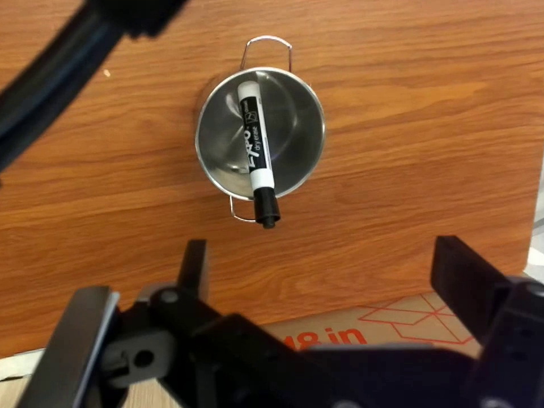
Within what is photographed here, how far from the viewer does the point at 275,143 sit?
0.373 meters

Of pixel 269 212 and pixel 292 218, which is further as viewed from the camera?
pixel 292 218

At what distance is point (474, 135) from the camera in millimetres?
421

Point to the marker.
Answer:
(255, 139)

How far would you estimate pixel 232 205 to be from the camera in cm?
39.0

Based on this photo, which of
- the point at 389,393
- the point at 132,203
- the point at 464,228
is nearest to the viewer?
the point at 389,393

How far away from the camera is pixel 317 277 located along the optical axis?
444 mm

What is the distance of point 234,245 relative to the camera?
40.9cm

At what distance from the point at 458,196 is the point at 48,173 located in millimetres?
397

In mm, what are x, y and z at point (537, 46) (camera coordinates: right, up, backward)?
(247, 147, -402)

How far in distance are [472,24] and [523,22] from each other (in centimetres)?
5.1

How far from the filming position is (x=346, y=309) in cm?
46.6

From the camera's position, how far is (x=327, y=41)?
356mm

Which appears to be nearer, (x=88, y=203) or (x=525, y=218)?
(x=88, y=203)

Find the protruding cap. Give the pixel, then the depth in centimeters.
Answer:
[266,205], 30.8 centimeters

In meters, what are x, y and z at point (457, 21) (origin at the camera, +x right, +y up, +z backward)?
(0.162, 0.160, -0.375)

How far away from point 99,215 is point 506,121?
0.402 metres

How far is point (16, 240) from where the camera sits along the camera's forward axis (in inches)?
14.19

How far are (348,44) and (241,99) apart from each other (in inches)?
4.21
